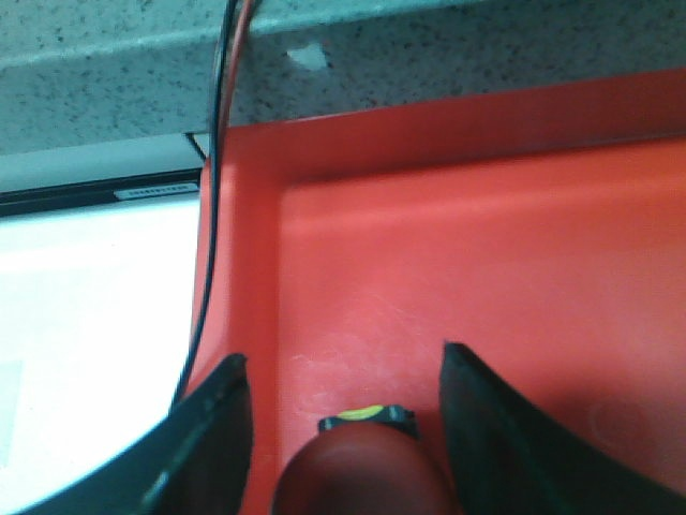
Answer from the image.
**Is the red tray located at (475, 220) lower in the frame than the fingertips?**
No.

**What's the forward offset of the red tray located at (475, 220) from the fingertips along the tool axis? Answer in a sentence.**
Moving straight along its axis, the tool tip reaches the level of the red tray located at (475, 220) after 105 mm.

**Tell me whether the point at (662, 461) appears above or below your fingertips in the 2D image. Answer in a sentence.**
In the 2D image, the point at (662, 461) is below the fingertips.

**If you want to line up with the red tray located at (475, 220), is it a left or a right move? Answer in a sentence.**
From the hand's current position, the red tray located at (475, 220) is to the right.

